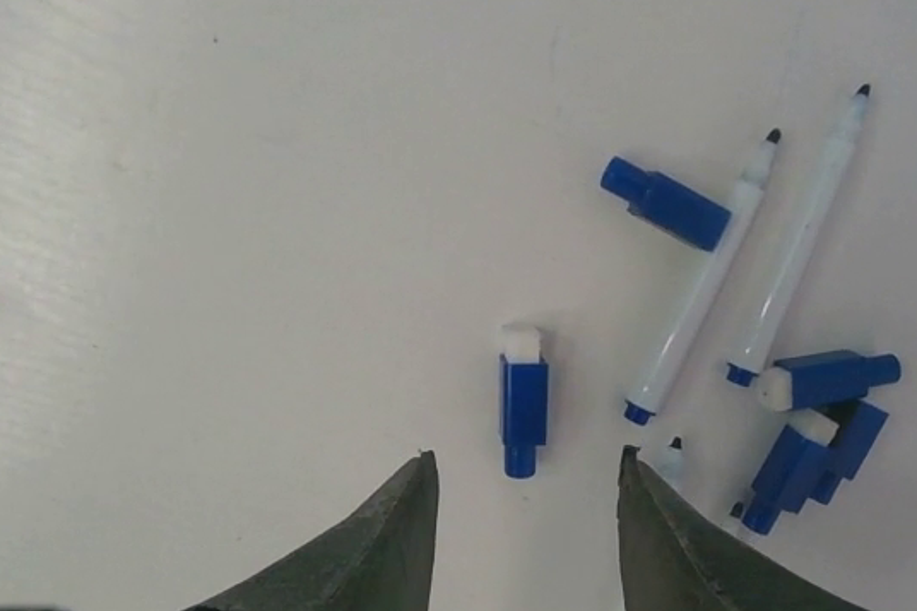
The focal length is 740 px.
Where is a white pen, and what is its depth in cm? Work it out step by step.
Position in the image: (748, 358)
Edge pixels: (737, 382), (865, 85)
Size in the image = √((865 − 737)² + (382 − 85)²) = 323 px
Physical size ≈ 8.6 cm
Distance = focal length × physical size / size in the image = 740 × 8.6 / 323 = 19.7 cm
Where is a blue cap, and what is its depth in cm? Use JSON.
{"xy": [520, 456], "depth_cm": 20.4}
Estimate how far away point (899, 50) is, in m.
0.196
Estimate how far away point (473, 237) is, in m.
0.194
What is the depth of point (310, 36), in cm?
17.5
